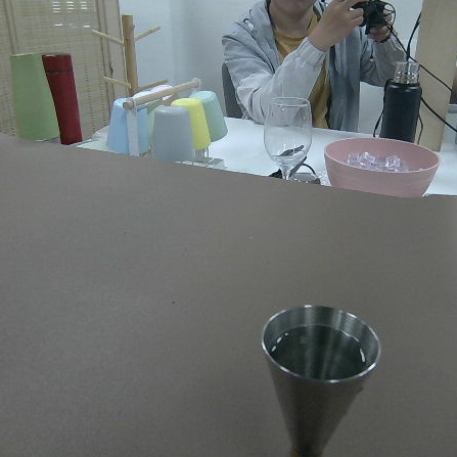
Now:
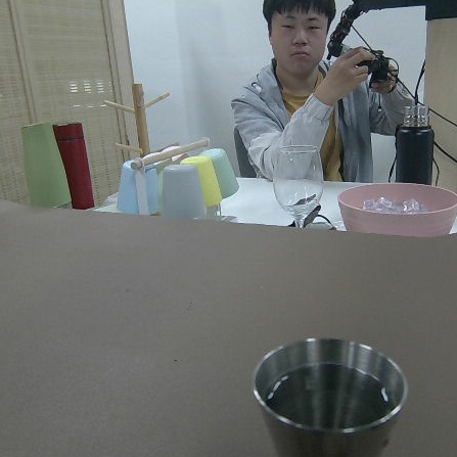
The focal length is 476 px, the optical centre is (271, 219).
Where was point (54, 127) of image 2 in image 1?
[43, 58]
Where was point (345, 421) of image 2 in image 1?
[330, 371]
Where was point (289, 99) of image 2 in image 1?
[281, 39]
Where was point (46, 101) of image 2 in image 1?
[27, 22]
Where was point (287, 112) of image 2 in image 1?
[278, 54]
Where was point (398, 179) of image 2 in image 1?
[383, 133]
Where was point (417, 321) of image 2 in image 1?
[389, 278]
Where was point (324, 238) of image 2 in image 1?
[309, 193]
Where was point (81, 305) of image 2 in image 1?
[82, 245]
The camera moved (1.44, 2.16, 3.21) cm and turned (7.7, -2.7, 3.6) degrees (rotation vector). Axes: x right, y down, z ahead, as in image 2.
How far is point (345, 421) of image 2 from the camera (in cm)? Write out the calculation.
In image 1: (330, 371)
Lens distortion: small
Without the rotation = (330, 371) rotated by (-7.7, 2.7, -3.6) degrees = (369, 442)
Shift in x = 369 − 345 = 24 px
Pixels from centre = 369 − 271 = 98 px
Depth = (focal length × move right − pixels from centre × move ahead) ÷ shift = (476 × 1.44 − 98 × 3.21) ÷ 24 = (685.44 − 314.58) ÷ 24 = 370.86 ÷ 24 = 15.5 cm
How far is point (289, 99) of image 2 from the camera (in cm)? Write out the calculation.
In image 1: (281, 39)
Lens distortion: small
Without the rotation = (281, 39) rotated by (-7.7, 2.7, -3.6) degrees = (294, 108)
Shift in y = 108 − 99 = 9 px, too small to triangulate
Depth by eye ≈ 145.1 cm
